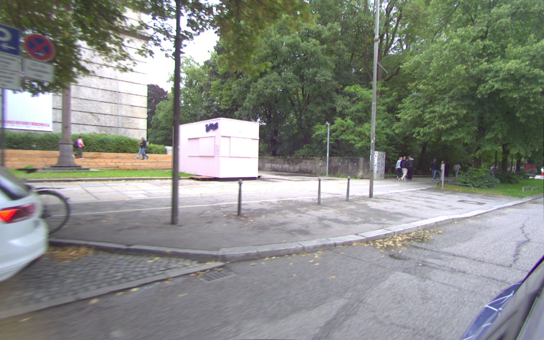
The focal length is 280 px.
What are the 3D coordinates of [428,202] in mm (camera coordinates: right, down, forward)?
(5899, 1262, 10380)

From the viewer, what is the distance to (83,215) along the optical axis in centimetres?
607

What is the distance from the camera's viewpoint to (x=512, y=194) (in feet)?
45.8

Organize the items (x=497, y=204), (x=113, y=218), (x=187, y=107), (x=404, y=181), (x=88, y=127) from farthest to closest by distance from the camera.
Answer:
(x=187, y=107) → (x=88, y=127) → (x=404, y=181) → (x=497, y=204) → (x=113, y=218)

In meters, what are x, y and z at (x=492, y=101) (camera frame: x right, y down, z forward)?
(12.56, -3.54, 15.80)

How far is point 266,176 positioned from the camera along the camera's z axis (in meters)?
18.9

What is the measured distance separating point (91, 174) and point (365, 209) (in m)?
12.7

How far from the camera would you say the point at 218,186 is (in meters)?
12.3

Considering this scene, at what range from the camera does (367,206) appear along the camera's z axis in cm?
888

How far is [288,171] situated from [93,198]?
18737 millimetres

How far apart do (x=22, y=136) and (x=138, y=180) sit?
37.5 feet

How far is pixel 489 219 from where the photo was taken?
7828 millimetres

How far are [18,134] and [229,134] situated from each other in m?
15.0

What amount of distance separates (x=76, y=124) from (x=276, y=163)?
18139 millimetres

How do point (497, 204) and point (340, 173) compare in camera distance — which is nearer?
point (497, 204)

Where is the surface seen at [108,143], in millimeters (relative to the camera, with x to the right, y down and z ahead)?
(-12245, -1717, 21506)

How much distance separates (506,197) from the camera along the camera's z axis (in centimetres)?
1307

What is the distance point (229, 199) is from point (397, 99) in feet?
75.8

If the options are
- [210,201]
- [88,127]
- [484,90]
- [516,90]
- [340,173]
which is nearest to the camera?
[210,201]

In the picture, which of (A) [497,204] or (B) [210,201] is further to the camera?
(A) [497,204]

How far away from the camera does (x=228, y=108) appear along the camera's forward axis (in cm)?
3600

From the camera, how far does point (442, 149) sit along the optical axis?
32803 millimetres

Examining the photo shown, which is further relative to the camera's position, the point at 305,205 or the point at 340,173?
the point at 340,173
